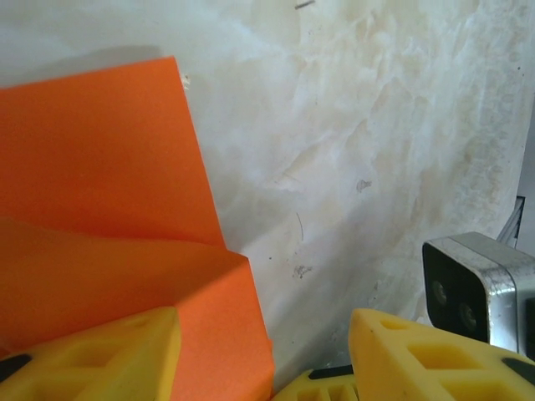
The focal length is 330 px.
Prompt: To center the gripper on the orange sheet @ [101, 159], go left or right?
Response: Left, I think.

Prompt: In the eye-in-hand camera, how far vertically is the orange sheet @ [101, 159] from the gripper's approach line? I need it in cm.
Response: Jog 4.9 centimeters up.

